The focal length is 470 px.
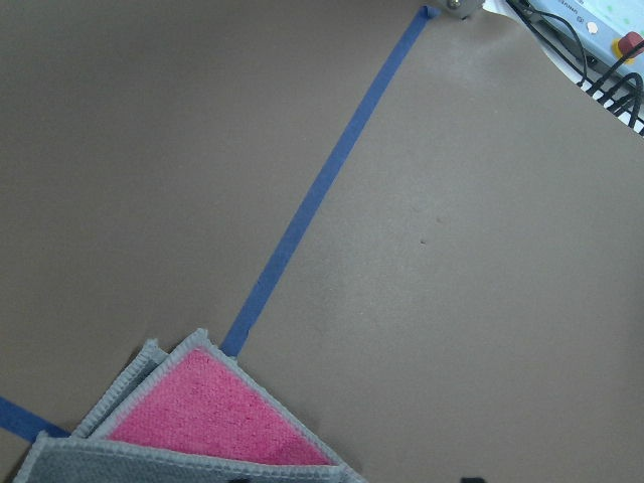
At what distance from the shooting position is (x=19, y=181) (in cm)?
22.9

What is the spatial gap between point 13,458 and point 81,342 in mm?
53

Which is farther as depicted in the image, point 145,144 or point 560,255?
point 560,255

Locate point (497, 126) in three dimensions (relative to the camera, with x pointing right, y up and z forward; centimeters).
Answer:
(13.1, 8.8, 34.8)

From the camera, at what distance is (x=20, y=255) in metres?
0.22

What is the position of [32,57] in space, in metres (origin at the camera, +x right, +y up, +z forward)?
(-0.154, 0.099, 0.248)

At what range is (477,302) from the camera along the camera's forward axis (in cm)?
29.9

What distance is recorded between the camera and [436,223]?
1.002 ft

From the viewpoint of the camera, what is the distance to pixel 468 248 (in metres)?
0.31

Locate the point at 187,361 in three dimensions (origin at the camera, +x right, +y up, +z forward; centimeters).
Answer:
(-6.6, -5.8, 23.0)

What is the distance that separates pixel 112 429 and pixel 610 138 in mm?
417

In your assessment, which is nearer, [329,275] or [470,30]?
[329,275]

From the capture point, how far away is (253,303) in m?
0.25

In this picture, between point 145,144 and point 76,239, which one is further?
point 145,144

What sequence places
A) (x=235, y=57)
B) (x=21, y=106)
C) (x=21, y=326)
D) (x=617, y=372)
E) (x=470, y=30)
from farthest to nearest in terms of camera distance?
1. (x=470, y=30)
2. (x=617, y=372)
3. (x=235, y=57)
4. (x=21, y=106)
5. (x=21, y=326)

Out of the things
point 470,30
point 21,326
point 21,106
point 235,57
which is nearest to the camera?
point 21,326

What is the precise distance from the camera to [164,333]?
23.2cm

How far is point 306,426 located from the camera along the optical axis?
243 millimetres

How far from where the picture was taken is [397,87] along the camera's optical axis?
326mm

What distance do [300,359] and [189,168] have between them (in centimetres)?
12.2

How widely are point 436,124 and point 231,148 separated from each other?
0.15 meters

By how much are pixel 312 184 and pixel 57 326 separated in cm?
15.4

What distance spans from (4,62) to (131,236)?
0.11 meters
